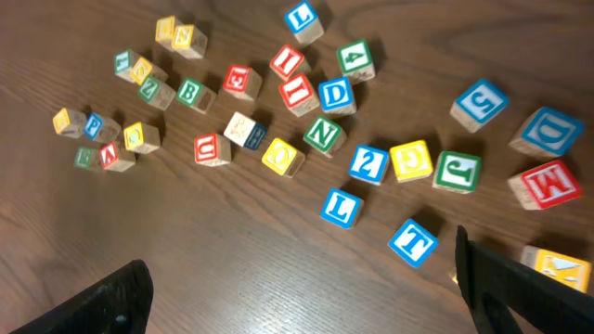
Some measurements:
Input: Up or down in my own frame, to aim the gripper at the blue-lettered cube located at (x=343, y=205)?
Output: It's down in the gripper's frame.
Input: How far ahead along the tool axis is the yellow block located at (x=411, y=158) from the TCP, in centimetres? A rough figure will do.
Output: Close to 17 cm.
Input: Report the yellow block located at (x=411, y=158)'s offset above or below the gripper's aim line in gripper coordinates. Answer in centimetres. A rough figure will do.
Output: It's 3 cm down.
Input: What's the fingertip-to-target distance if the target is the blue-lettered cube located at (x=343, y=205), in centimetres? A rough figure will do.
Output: Around 19 cm, I'd say.
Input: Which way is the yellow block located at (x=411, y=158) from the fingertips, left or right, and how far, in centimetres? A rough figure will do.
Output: It's 10 cm right.
